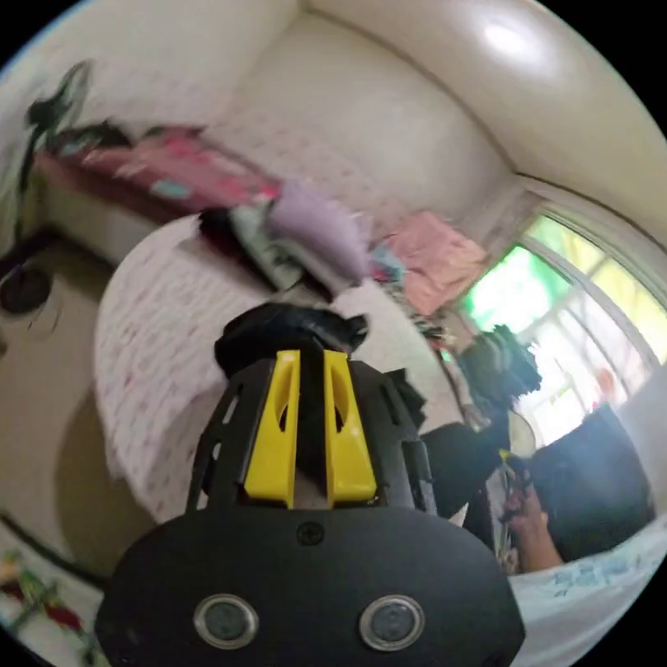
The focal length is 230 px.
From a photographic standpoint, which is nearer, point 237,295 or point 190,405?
point 190,405

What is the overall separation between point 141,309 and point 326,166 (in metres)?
2.785

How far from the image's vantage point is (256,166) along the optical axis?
2165mm

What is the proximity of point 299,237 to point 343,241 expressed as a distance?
119 millimetres

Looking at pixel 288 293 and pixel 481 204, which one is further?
pixel 481 204

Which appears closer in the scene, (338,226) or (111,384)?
(111,384)

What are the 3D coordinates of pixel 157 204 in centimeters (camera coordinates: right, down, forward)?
(-72.9, -57.7, 72.6)

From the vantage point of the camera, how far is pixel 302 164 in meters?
2.293

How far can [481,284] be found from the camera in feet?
7.579

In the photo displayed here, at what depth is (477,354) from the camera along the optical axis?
1117mm

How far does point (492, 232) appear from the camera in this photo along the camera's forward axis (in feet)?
7.252

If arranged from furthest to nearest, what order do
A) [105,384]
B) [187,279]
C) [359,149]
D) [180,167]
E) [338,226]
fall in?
1. [359,149]
2. [180,167]
3. [338,226]
4. [187,279]
5. [105,384]

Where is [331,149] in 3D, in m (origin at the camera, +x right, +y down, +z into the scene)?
(0.017, -2.117, 2.212)

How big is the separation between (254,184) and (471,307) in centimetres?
247.9

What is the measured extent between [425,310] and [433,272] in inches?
14.94

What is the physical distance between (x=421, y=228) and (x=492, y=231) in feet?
2.817

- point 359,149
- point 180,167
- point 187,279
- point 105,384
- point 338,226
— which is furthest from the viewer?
point 359,149

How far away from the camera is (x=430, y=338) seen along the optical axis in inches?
63.57

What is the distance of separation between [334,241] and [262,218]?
0.636 ft

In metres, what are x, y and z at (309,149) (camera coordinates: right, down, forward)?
(-0.224, -2.112, 2.190)

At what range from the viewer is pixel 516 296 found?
1978 millimetres

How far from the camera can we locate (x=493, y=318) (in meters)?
2.130

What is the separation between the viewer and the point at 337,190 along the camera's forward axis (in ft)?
8.246
